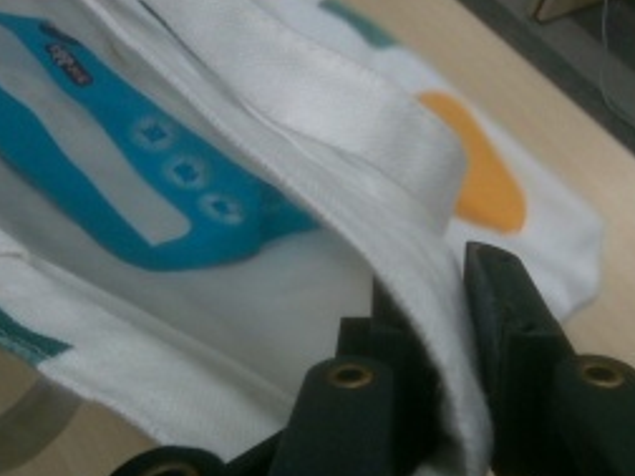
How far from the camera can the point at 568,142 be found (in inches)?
18.20

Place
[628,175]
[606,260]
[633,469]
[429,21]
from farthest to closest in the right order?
1. [429,21]
2. [628,175]
3. [606,260]
4. [633,469]

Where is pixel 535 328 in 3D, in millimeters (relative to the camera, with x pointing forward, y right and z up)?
(73, 31, -13)

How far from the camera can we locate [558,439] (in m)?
0.07

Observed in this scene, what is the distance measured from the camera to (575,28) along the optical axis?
5.692ft

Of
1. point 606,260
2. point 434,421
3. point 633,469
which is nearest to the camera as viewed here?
point 633,469

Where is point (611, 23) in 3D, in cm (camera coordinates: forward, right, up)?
(178.5, 101.3, 74.3)

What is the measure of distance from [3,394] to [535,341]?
308 millimetres

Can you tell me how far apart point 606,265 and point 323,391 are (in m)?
0.39

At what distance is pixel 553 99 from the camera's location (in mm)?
492

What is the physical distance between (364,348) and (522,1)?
1993 millimetres

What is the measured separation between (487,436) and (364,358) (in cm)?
2.2

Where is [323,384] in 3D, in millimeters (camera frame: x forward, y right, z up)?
(69, 1, -18)

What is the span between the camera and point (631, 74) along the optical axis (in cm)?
164.5

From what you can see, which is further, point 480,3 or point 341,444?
point 480,3

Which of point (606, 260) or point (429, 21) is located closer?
point (606, 260)

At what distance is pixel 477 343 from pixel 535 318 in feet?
0.04

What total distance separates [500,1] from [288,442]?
196.5cm

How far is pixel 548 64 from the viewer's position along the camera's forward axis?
63.28 inches

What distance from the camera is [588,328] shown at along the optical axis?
1.190 feet

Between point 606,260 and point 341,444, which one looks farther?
point 606,260

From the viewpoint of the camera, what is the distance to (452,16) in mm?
537

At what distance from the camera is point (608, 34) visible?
1.75 m
